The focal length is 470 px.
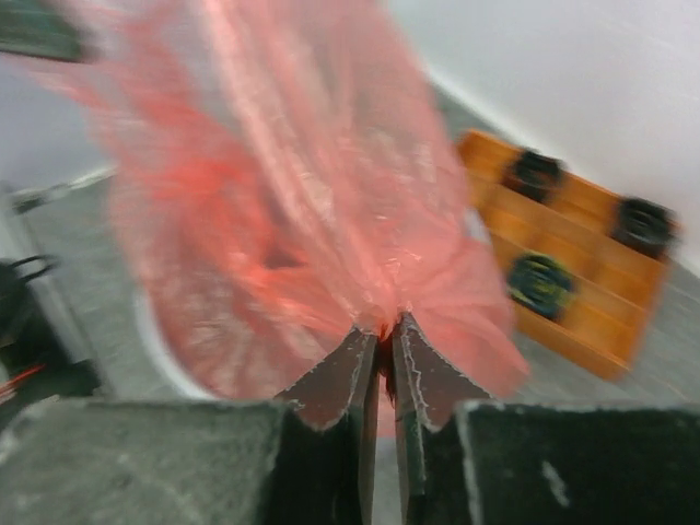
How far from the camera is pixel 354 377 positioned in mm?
90

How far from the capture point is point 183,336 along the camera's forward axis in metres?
0.305

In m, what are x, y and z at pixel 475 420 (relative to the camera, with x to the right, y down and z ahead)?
(0.009, 0.011, 0.032)

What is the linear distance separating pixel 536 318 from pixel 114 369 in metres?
0.508

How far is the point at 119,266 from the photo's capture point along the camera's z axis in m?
0.670

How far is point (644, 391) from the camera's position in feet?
1.776

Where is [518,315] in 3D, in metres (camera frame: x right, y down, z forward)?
(0.210, 0.066, 0.569)

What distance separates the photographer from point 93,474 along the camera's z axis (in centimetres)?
3.2

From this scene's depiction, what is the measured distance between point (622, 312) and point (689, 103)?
0.911 ft

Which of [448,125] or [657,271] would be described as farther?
[448,125]

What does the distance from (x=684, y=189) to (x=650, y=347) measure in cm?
22.9

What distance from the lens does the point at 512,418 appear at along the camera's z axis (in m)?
0.032

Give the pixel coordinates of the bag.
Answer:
(279, 208)

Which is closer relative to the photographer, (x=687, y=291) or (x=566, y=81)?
(x=687, y=291)

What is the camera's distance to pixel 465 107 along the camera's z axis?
0.850m

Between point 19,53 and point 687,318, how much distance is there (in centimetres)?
72.5

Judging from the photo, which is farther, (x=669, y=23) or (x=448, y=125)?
(x=448, y=125)

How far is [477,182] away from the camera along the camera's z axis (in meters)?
0.695
